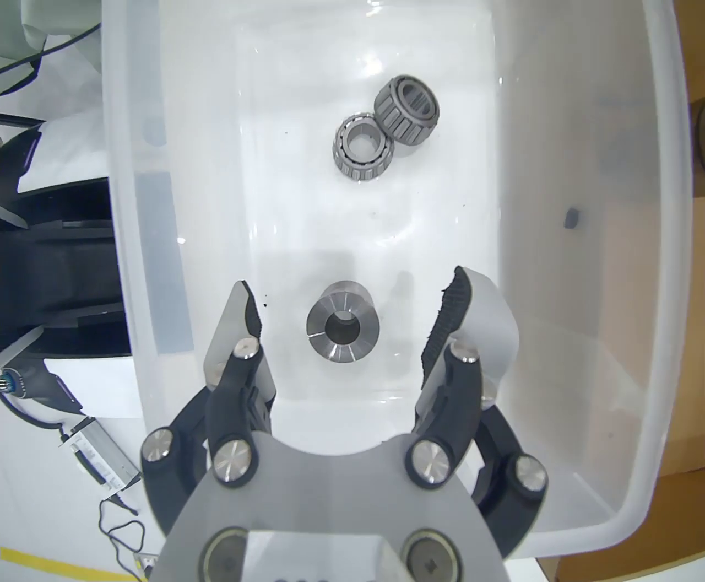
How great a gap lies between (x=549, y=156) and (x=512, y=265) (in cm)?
6.4

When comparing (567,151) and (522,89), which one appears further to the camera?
(522,89)

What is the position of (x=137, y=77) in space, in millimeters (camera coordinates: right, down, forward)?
(-144, -141, 170)

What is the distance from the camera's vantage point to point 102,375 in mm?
443

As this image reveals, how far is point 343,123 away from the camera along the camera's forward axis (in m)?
0.15

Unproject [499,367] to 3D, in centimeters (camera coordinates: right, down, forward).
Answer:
(4.8, 2.7, 8.0)

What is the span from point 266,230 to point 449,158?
12.8cm

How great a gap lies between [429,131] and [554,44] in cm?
6.8

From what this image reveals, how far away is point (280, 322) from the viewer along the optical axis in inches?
7.29

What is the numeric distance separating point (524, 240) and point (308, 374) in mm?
165

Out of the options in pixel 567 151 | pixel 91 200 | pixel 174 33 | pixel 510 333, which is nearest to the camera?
pixel 510 333

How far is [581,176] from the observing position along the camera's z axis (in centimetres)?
10.8

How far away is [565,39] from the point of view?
0.10 m

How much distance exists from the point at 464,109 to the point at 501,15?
6.1 cm

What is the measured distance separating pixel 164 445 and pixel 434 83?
0.22 meters

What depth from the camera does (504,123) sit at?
15.6cm

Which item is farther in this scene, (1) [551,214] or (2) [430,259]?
(2) [430,259]

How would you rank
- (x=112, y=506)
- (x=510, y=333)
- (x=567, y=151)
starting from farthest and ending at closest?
(x=112, y=506) > (x=567, y=151) > (x=510, y=333)

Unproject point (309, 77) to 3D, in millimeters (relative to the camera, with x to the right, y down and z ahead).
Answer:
(-23, -131, 165)

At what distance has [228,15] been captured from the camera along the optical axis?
0.16 metres

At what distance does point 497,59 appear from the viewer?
153 mm

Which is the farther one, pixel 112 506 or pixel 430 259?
pixel 112 506

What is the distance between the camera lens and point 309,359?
187mm
